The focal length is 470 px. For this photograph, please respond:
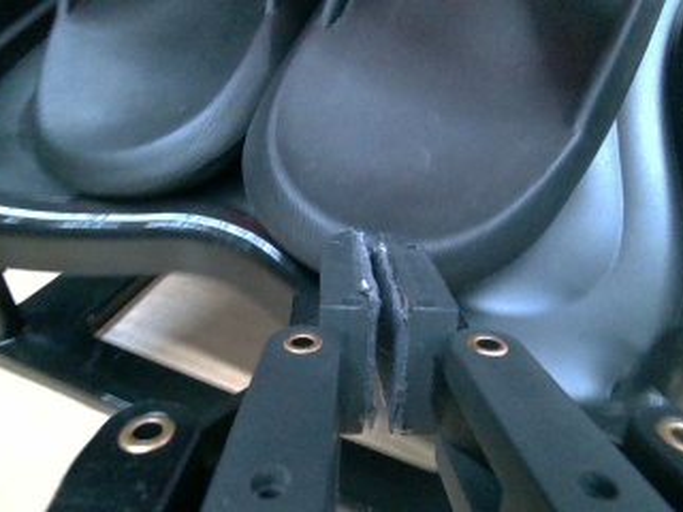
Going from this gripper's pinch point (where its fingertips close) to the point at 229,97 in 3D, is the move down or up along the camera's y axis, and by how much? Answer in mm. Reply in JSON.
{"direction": "up", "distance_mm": 53}

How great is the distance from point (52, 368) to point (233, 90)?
0.161m

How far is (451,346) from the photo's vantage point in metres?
0.073

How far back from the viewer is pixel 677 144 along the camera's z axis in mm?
153

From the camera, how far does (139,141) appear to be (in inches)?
5.29

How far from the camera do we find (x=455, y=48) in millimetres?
148

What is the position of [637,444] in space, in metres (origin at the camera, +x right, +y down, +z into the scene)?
(0.036, 0.023, 0.057)

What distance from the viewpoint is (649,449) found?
0.180ft

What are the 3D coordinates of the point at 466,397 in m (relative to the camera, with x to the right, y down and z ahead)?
(0.018, 0.020, 0.066)

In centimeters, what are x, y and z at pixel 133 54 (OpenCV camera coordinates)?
(-7.3, -7.1, 16.0)

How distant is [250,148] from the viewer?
0.137 meters

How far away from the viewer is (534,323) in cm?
13.2

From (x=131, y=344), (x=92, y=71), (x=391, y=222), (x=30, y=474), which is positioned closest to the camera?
(x=391, y=222)

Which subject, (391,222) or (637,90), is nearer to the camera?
(391,222)

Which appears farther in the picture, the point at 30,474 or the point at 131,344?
the point at 131,344

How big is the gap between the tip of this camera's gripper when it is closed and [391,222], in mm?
24

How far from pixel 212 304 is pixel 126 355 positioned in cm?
6.2

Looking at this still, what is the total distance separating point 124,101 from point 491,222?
0.398 ft

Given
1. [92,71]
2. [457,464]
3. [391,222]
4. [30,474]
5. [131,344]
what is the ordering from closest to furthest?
[457,464] < [391,222] < [92,71] < [30,474] < [131,344]

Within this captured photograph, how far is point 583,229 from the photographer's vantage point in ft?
0.470

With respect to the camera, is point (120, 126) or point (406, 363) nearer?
point (406, 363)

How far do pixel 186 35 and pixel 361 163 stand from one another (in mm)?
81

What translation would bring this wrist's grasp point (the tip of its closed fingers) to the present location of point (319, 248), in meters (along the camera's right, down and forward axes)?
(-0.012, -0.008, 0.009)

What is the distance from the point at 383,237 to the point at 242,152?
6.0 centimetres

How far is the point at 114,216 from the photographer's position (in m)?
0.136

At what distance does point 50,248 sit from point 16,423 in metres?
0.110

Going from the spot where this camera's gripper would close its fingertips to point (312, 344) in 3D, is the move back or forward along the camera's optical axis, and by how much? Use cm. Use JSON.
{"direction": "back", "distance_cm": 4.1}
